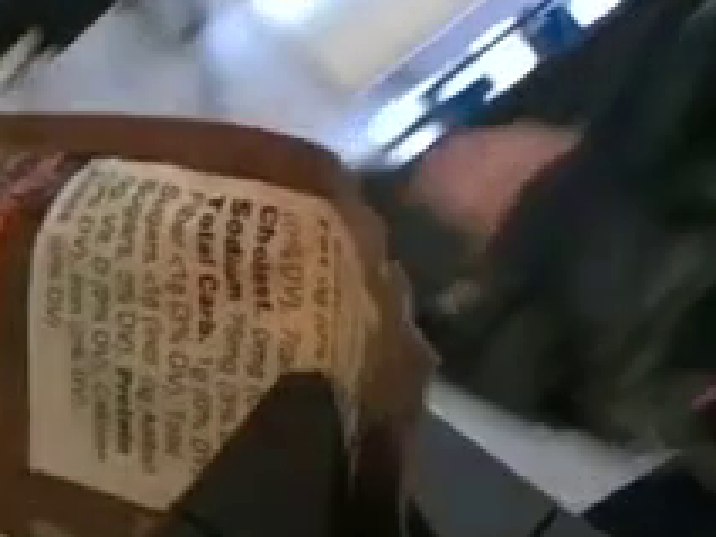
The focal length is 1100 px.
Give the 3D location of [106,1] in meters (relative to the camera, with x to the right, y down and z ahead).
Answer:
(-0.116, -0.123, 0.491)

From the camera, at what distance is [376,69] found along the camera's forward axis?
452.7 centimetres

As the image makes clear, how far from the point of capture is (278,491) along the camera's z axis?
0.077 meters

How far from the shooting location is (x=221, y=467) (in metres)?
0.081

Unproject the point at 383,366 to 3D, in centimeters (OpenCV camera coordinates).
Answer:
(0.2, 0.8, 9.5)

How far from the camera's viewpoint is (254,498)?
0.076 metres

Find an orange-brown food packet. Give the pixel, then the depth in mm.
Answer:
(116, 373), 116 mm

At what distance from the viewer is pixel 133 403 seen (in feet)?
0.377

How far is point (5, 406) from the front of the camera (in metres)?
0.122

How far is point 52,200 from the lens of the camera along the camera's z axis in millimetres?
122

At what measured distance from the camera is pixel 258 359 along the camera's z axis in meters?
0.109

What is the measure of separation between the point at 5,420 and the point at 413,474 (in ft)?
0.197
